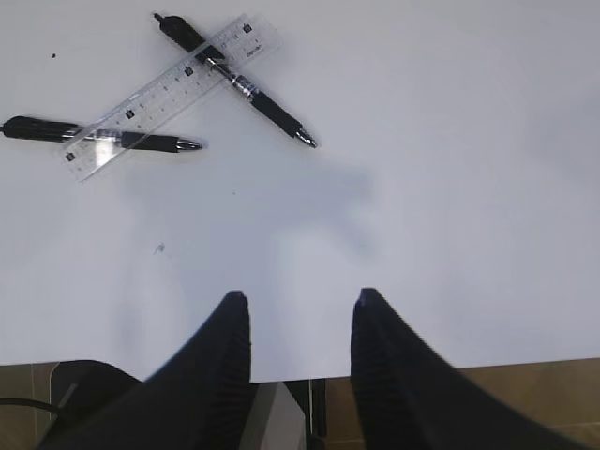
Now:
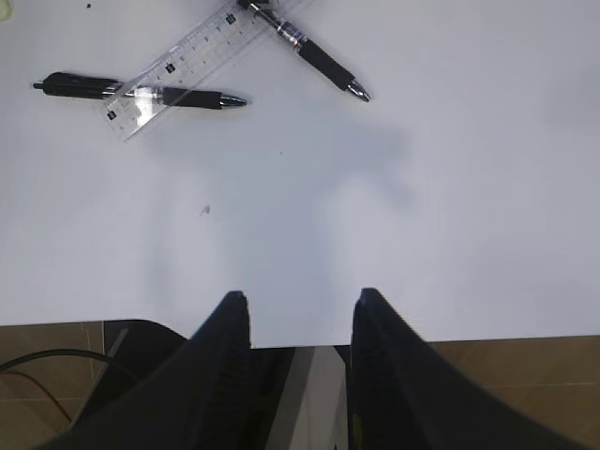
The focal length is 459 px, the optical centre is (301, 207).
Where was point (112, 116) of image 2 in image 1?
[71, 158]
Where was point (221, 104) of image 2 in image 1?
[178, 148]
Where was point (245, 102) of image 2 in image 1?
[200, 146]
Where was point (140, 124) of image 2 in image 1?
[98, 165]
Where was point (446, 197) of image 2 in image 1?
[387, 235]
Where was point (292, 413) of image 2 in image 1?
out of view
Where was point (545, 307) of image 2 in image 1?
[479, 338]
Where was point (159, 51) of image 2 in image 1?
[120, 98]
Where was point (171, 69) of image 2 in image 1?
[130, 115]
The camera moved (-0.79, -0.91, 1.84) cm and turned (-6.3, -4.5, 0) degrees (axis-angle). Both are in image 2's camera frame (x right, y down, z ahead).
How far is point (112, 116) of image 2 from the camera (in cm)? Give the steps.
Match in image 1: (71, 158)
Lens distortion: small
Without the rotation = (71, 158) rotated by (6.3, 4.5, 0) degrees = (111, 109)
Disparity in y = 109 - 116 = -7 px, too small to triangulate
Estimated depth ≈ 30.3 cm
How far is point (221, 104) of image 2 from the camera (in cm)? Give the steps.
Match in image 1: (178, 148)
Lens distortion: small
Without the rotation = (178, 148) rotated by (6.3, 4.5, 0) degrees = (214, 97)
Disparity in x = 214 - 221 = -7 px, too small to triangulate
Estimated depth ≈ 29.7 cm
